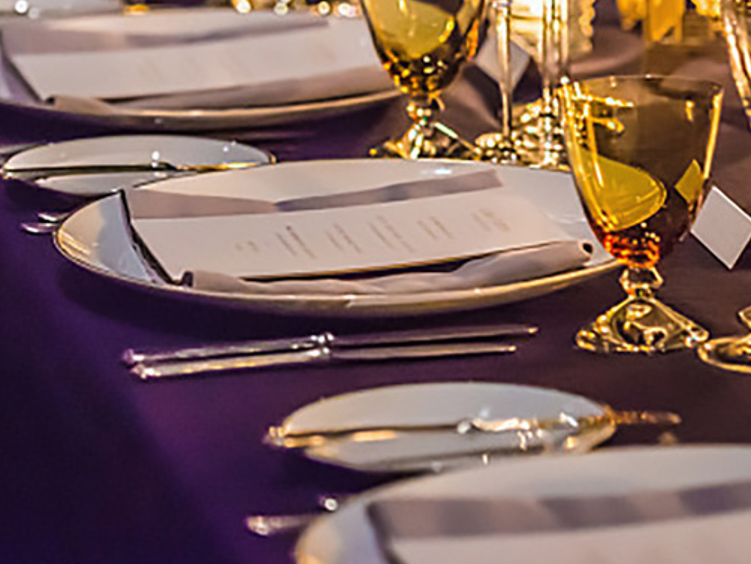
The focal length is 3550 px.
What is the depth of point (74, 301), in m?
1.77
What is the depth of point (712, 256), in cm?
183.9
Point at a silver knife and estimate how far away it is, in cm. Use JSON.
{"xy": [332, 341], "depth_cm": 169.6}
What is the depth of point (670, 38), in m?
2.26
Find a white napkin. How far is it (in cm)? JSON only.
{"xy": [349, 232], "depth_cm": 182.5}
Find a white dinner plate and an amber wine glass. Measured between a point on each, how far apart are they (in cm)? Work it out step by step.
White dinner plate: at (126, 268), depth ~ 177.6 cm
Amber wine glass: at (641, 193), depth ~ 169.3 cm
Offset across the image ~ 26.0 cm
Depth offset = 177.6 - 169.3 = 8.3 cm
Straight-line distance = sqrt(offset across the image**2 + depth offset**2) = sqrt(26.0**2 + 8.3**2) = 27.3 cm
